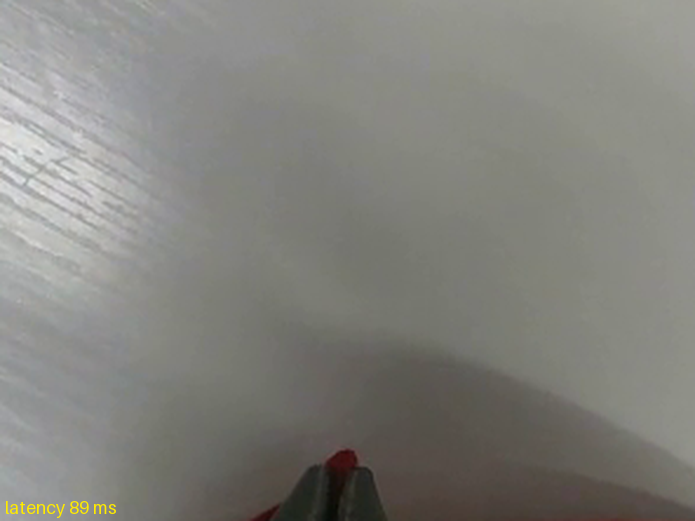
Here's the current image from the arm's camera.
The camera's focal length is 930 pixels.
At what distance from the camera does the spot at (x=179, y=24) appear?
163 millimetres.
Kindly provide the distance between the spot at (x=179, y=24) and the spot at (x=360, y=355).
66 millimetres.
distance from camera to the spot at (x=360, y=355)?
172 millimetres.
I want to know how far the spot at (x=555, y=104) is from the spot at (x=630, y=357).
51 millimetres.
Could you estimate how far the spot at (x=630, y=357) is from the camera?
180 millimetres.
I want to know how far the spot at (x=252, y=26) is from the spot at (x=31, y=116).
40 millimetres.
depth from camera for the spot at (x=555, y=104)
173 millimetres.
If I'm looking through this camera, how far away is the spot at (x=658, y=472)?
183 millimetres.
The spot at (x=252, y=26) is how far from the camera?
165 millimetres.
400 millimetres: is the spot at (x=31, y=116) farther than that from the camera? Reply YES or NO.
NO.
